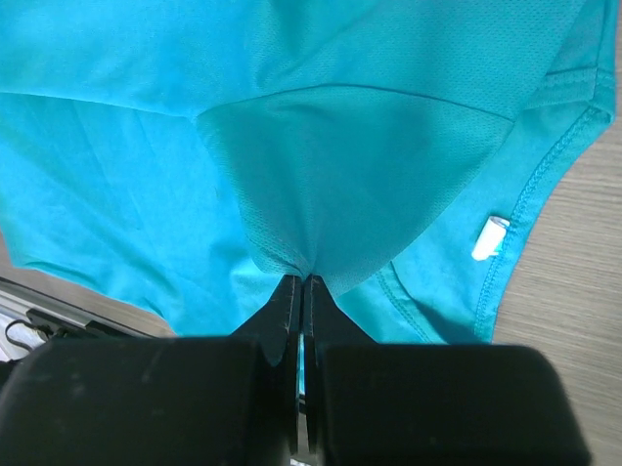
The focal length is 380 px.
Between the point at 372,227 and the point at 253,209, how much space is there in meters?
0.063

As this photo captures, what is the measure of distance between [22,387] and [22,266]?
60.3 cm

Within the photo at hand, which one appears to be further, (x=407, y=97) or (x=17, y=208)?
(x=17, y=208)

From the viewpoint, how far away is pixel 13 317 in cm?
61.9

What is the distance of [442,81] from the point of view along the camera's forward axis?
0.189 metres

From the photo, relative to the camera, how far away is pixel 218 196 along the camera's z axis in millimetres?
300

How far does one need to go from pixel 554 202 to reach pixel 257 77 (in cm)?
18.0

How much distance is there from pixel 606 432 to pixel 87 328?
0.593m

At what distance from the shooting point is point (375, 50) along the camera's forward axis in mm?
196

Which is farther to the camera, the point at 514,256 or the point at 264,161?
the point at 514,256

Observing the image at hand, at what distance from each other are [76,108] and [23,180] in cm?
15.5

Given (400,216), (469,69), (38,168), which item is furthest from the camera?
(38,168)

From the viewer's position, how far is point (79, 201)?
0.388m

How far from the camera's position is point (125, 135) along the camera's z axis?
1.008 feet

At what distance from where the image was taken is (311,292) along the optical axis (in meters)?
0.119

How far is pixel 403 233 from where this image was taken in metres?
0.206

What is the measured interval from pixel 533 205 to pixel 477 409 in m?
0.209

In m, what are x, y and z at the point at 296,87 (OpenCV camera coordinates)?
(-0.008, -0.084, 0.219)

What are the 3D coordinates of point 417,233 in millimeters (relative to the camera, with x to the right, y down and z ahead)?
(59, 0, 212)

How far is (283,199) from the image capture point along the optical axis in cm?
18.0

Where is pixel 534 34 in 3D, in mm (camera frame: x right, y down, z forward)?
(98, -87, 166)

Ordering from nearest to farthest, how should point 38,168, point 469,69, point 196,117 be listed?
point 469,69, point 196,117, point 38,168

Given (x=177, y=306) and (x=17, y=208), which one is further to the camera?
(x=17, y=208)
